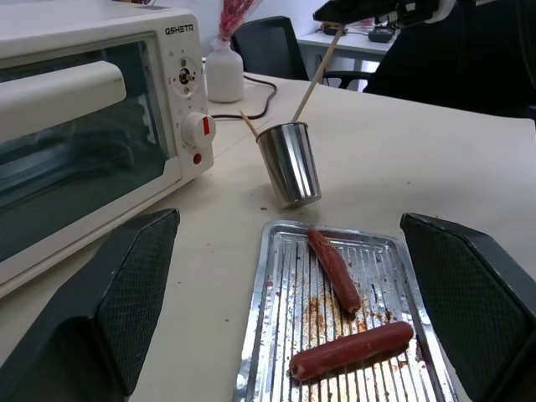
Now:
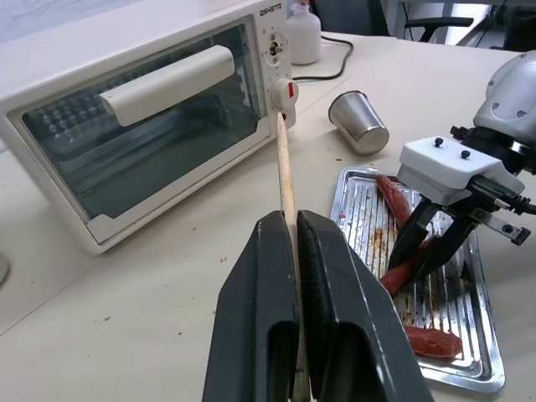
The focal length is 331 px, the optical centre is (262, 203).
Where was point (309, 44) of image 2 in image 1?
[231, 82]
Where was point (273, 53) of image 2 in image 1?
[184, 81]
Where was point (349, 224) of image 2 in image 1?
[278, 294]
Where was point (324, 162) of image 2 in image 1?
[247, 212]
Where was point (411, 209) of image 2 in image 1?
[348, 271]
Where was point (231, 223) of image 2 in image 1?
hidden
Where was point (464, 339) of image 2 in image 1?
out of view
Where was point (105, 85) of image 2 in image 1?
out of view
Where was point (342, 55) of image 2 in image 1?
[265, 96]
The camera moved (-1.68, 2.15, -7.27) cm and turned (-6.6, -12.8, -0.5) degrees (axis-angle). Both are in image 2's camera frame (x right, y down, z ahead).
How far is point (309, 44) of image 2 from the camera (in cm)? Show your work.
Same point in image 1: (231, 82)
Lens distortion: small
With the camera's turn undone = (231, 82) rotated by (6.6, 12.8, 0.5) degrees = (307, 36)
Shift in y = 36 - 44 = -8 px, too small to triangulate
Depth by eye ≈ 66.8 cm
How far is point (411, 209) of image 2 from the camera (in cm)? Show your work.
Same point in image 1: (348, 271)
Lens distortion: small
With the camera's turn undone = (348, 271) rotated by (6.6, 12.8, 0.5) degrees = (430, 237)
Shift in y = 237 - 209 = 28 px
Pixels from centre = 237 - 203 = 34 px
Depth = (focal length * move down - pixels from centre * move ahead) / shift = (331 * 2.15 - 34 * (-7.27)) / 28 = (711.65 - (-247.18)) / 28 = 958.83 / 28 = 34.2 cm
